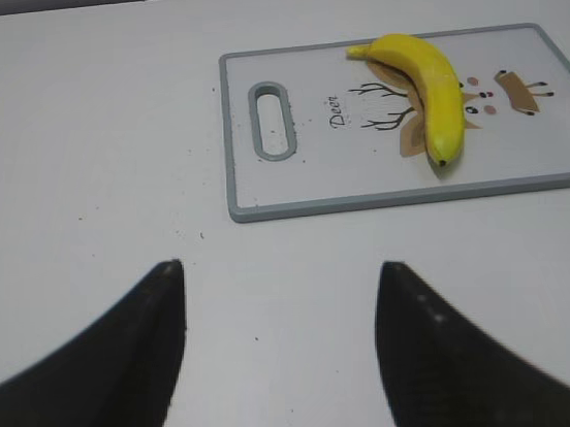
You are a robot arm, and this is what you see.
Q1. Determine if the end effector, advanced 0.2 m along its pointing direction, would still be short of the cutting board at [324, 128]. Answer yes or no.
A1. Yes.

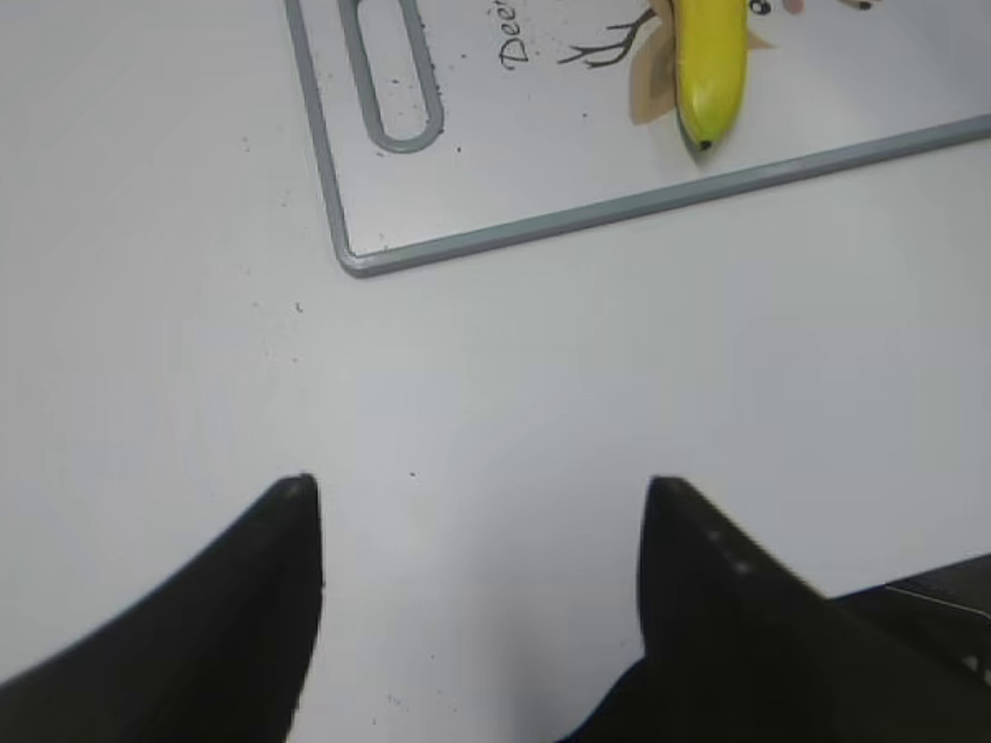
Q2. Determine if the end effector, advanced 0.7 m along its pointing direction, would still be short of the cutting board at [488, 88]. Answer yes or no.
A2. No.

